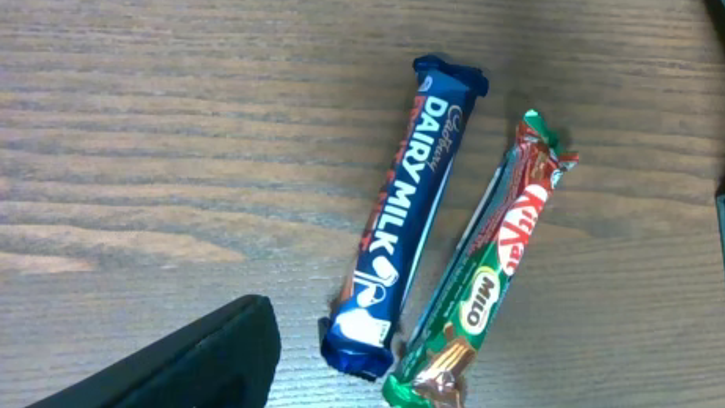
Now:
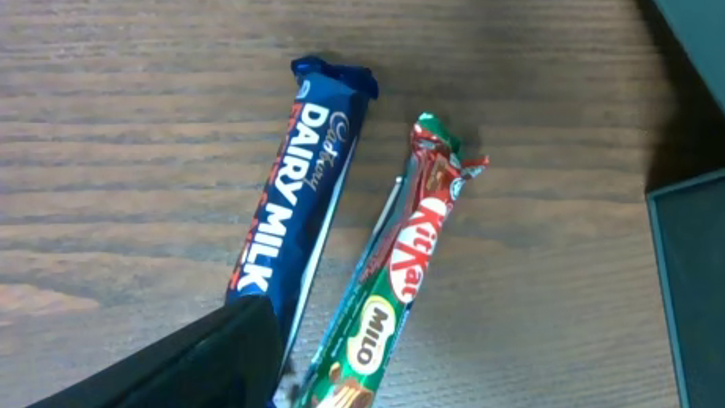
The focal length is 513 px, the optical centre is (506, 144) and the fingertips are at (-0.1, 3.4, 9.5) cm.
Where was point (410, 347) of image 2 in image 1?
[502, 318]
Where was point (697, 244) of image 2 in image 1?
out of view
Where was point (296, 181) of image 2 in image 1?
[419, 163]
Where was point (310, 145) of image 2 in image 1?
[432, 132]
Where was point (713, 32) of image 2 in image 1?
out of view
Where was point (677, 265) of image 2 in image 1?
out of view
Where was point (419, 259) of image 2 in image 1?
[522, 237]
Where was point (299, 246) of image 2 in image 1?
[418, 219]
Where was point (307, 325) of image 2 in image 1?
[415, 290]
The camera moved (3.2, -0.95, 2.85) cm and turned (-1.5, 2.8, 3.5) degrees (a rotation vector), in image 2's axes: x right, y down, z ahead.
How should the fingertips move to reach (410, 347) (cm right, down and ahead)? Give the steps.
Match in image 1: (502, 318)
Lens distortion: small
With the camera's turn undone = (502, 318) rotated by (1.5, -2.8, -3.5) degrees = (487, 304)
Disparity in x = 487 − 410 = 77 px
Pixels from centre = 487 − 506 = -19 px
Depth = (focal length × move right − pixels from centre × move ahead) ÷ disparity = (513 × 3.2 − (-19) × 2.85) ÷ 77 = (1641.6 − (-54.15)) ÷ 77 = 1695.75 ÷ 77 = 22.0 cm
Right of the camera = (x − centre x) × depth ÷ focal length = (410 − 506) × 22.0 ÷ 513 = -4.1 cm
Down from the camera = (y − centre y) × depth ÷ focal length = (347 − 144) × 22.0 ÷ 513 = 8.7 cm
From the fingertips = (right, down, depth) − fingertips = (-4.1, 8.7, 22.0) − (-0.1, 3.4, 9.5) = (-4.0, 5.3, 12.5) cm
Would closing now pinch that exact spot? no
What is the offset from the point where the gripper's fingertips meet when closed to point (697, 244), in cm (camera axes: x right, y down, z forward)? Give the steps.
Match in image 1: out of view, so can't triangulate
Depth by eye ≈ 21.9 cm
Right of the camera = (x − centre x) × depth ÷ focal length = (697 − 506) × 21.9 ÷ 513 = 8.2 cm
Down from the camera = (y − centre y) × depth ÷ focal length = (244 − 144) × 21.9 ÷ 513 = 4.3 cm
From the fingertips = (right, down, depth) − fingertips = (8.2, 4.3, 21.9) − (-0.1, 3.4, 9.5) = (8.3, 0.9, 12.4) cm
Would closing now pinch that exact spot? no
